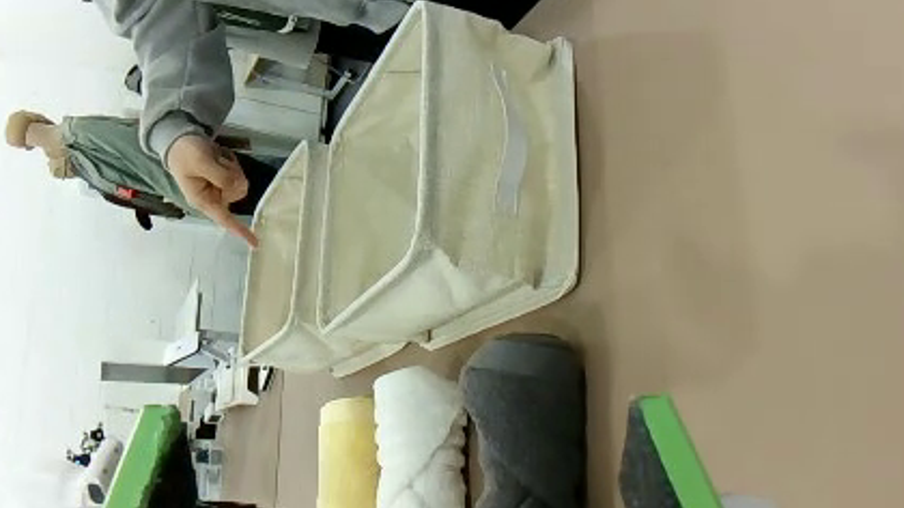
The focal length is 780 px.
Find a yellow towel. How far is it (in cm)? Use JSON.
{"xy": [345, 418], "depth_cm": 82.3}
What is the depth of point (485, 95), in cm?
57.7
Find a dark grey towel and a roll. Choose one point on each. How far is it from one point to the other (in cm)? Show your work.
Dark grey towel: pixel (521, 384), depth ≈ 50.8 cm
Roll: pixel (422, 422), depth ≈ 63.9 cm
Offset in the image plane ≈ 9.0 cm
Depth offset = 63.9 − 50.8 = 13.1 cm
Straight-line distance = √(offset in the image plane² + depth offset²) = √(9.0² + 13.1²) = 15.9 cm
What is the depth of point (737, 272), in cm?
41.9
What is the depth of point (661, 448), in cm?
11.5
